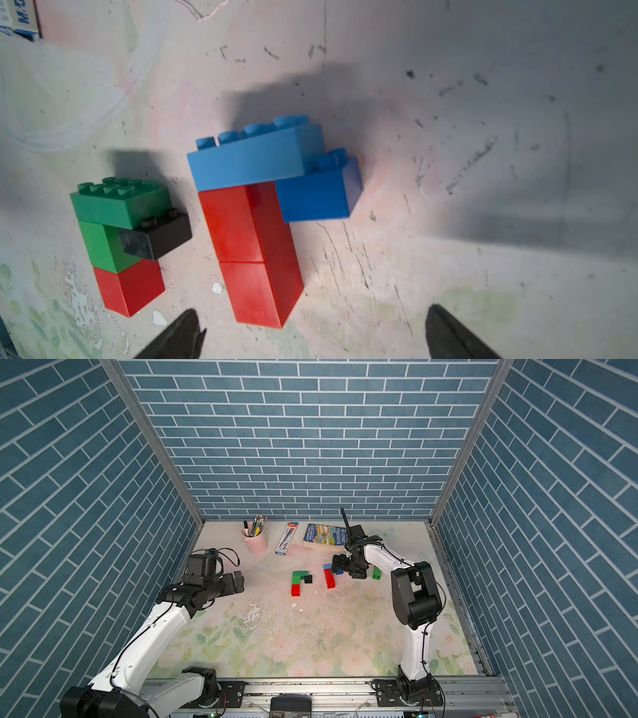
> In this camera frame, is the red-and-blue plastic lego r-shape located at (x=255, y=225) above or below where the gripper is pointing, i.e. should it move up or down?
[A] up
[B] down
A
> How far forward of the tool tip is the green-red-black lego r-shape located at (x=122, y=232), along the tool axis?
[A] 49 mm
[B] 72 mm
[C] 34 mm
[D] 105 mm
B
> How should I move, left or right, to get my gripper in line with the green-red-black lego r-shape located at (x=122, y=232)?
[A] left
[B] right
A
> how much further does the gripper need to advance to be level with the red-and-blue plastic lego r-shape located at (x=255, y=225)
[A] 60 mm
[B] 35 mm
B
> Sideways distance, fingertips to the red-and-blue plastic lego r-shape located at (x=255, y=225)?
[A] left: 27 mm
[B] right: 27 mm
A
